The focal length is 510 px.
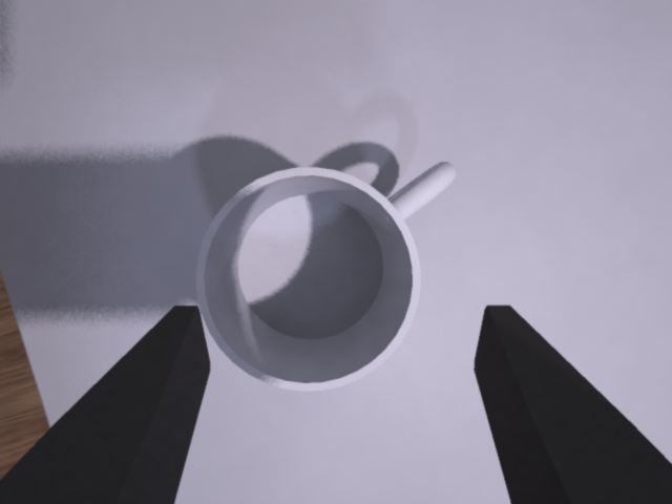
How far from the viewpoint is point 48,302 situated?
0.872 ft

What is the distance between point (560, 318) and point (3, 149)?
0.309 metres

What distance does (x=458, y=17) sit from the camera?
0.271 m

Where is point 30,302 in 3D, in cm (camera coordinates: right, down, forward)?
(-16.0, 2.7, 26.5)

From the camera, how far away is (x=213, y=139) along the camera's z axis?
0.267m

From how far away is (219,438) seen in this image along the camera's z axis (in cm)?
27.1

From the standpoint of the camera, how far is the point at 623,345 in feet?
0.916

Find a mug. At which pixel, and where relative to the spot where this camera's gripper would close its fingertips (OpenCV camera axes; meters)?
(313, 275), offset (-0.013, -0.004, 0.167)

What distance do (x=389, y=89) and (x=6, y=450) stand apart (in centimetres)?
104.6

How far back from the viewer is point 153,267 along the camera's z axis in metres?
0.267

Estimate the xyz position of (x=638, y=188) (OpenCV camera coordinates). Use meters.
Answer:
(0.166, -0.035, 0.277)

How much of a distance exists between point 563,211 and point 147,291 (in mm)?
228

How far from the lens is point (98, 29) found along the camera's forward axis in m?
0.263

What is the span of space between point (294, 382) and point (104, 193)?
0.505ft

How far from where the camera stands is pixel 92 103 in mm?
264
